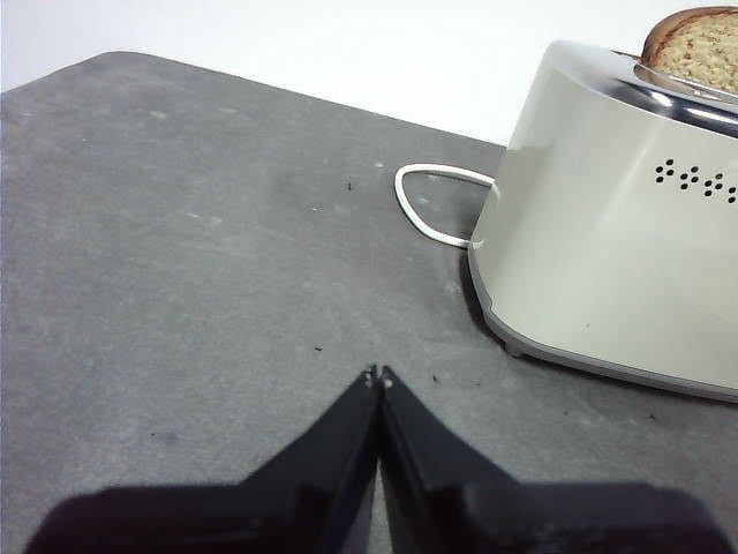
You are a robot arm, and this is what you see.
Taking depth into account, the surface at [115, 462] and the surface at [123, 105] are 45.4 cm apart.
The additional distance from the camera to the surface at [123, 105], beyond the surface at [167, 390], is 29.5 cm.
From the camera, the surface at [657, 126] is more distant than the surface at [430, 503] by 18.9 cm.
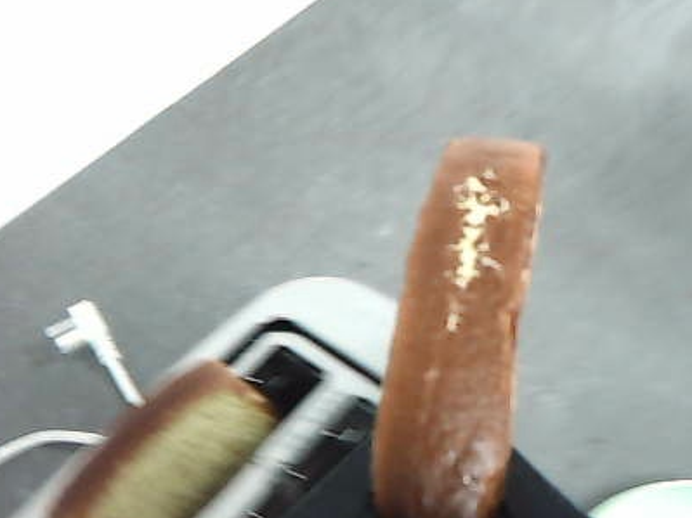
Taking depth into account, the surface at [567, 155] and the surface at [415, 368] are 65.4 cm apart.
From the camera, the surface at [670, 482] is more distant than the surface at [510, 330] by 38.6 cm.
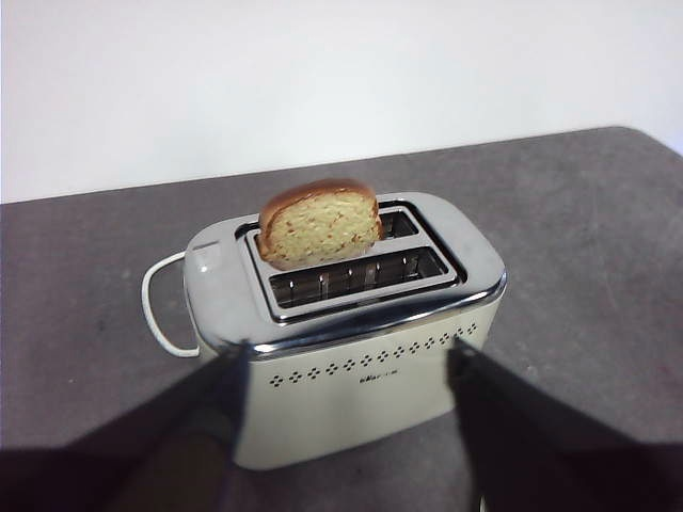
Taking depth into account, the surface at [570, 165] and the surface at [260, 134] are 56.0 cm apart.
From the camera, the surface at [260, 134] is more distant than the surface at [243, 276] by 41.5 cm.
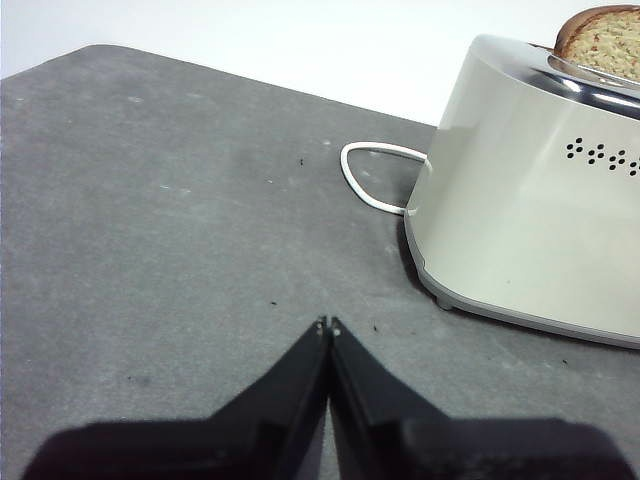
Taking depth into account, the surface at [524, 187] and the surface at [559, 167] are 2.2 cm apart.
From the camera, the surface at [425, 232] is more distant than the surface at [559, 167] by 8.3 cm.
